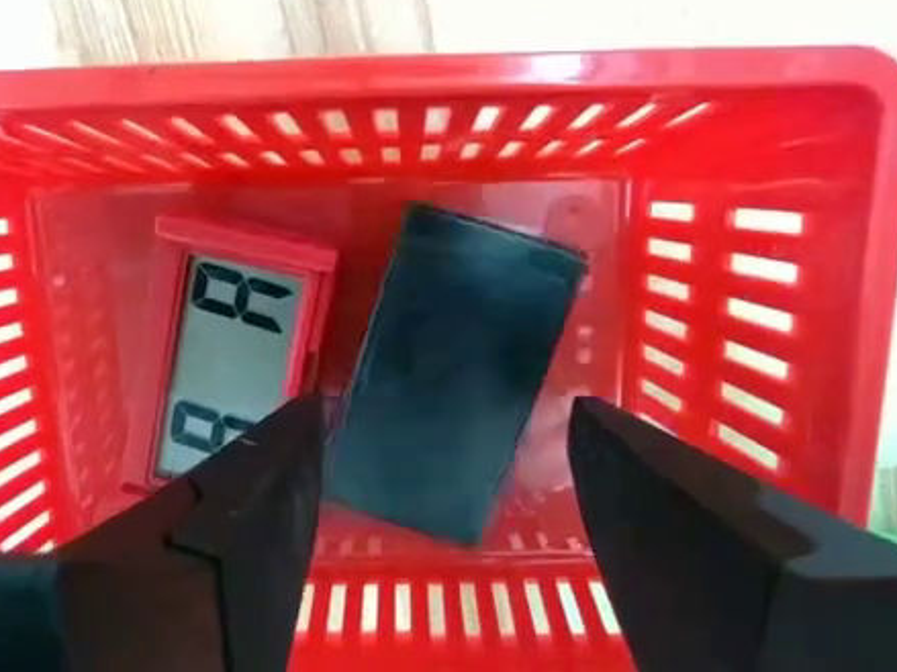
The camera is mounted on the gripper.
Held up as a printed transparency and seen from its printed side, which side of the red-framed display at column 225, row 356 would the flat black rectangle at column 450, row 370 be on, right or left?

right

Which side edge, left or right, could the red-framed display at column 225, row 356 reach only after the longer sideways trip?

right

